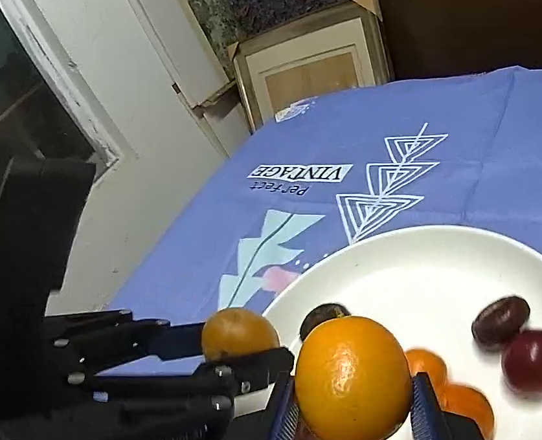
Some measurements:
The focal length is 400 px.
**Question:** what's the real distance the point at (379,54) to the point at (512,245)
Answer in a sentence.
**Answer:** In the real scene, the point at (379,54) and the point at (512,245) are separated by 1.022 meters, point to point.

**Question:** I'm trying to figure out if the point at (174,253) or the point at (427,252) is closer to the camera. Which? Answer in a sentence.
**Answer:** Between the point at (174,253) and the point at (427,252), the lens is nearest to the point at (427,252).

**Question:** please estimate depth for the point at (333,250)
Answer in a sentence.
**Answer:** The point at (333,250) is at a depth of 0.386 meters.

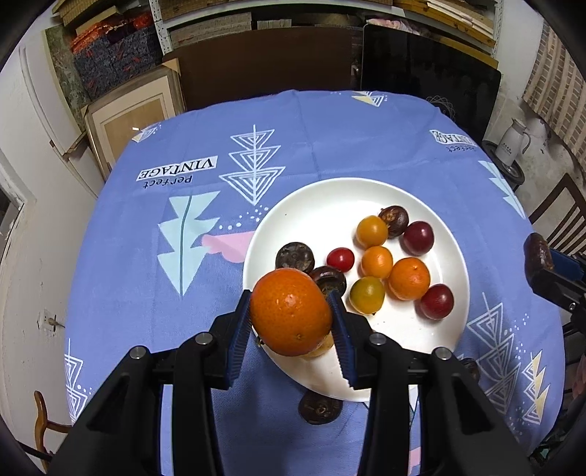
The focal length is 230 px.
**Question:** what's the real distance the point at (321,270) to the point at (245,56)
Answer in a sentence.
**Answer:** In the real scene, the point at (321,270) and the point at (245,56) are separated by 1.034 meters, point to point.

**Question:** I'm trying to figure out if the point at (243,170) or the point at (122,263) is closer to the camera. Which? Answer in a sentence.
**Answer:** Between the point at (243,170) and the point at (122,263), the lens is nearest to the point at (122,263).

**Question:** please estimate depth for the point at (321,270)
Answer in a sentence.
**Answer:** The point at (321,270) is at a depth of 0.209 meters.

